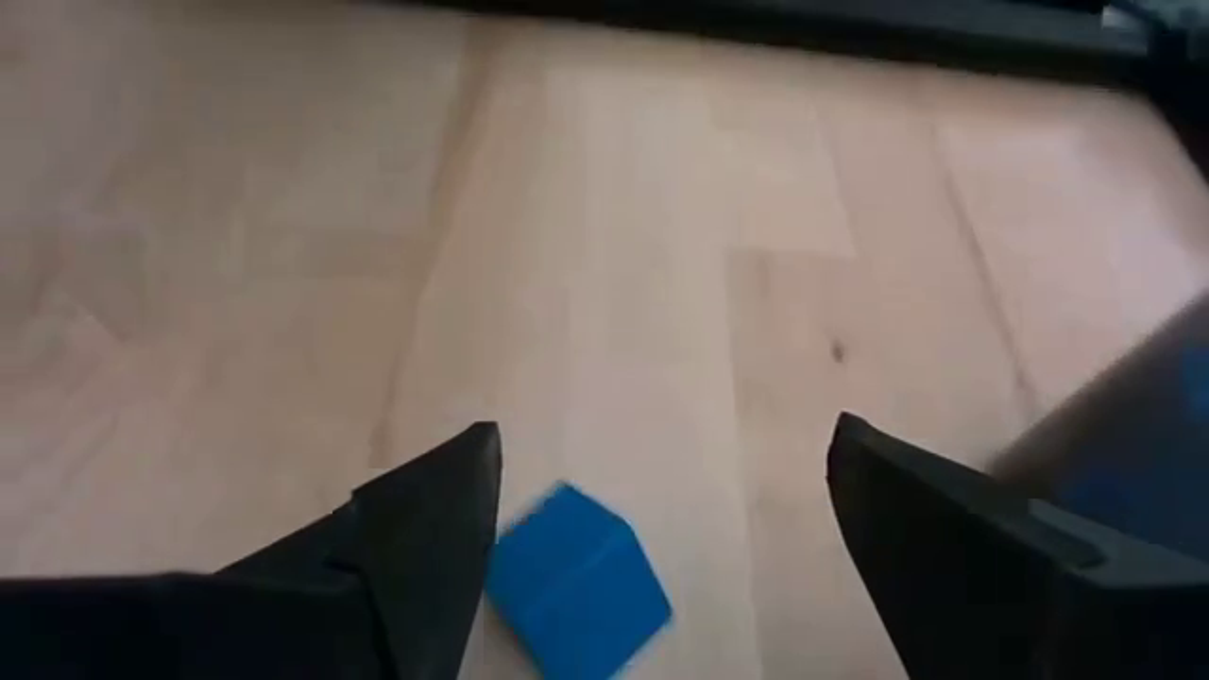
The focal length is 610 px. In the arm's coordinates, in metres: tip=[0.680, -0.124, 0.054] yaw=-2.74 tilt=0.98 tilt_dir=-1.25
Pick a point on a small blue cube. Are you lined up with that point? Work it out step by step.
Small blue cube: pixel (575, 580)
Spot straight below the gripper: (627, 531)
Offset right in the image ≈ -0.013 m
Offset up in the image ≈ -0.017 m
Image right, in the arm's axes = (cos(yaw), sin(yaw)) = (cos(-2.74), sin(-2.74)) = (-0.920, -0.391)
Image up, in the arm's axes = (-sin(yaw), cos(yaw)) = (0.391, -0.920)
Move = offset right * image right + offset up * image up = -0.013 * (-0.920, -0.391) + (-0.017) * (0.391, -0.920) = (0.005, 0.021) m
New position = tip + move = (0.680, -0.124) + (0.005, 0.021) = (0.685, -0.103) m
Length of the move = sqrt(0.005^2 + 0.021^2) = 0.022 m
Lined up (within 0.02 m)? 0.022 >= 0.02, so no
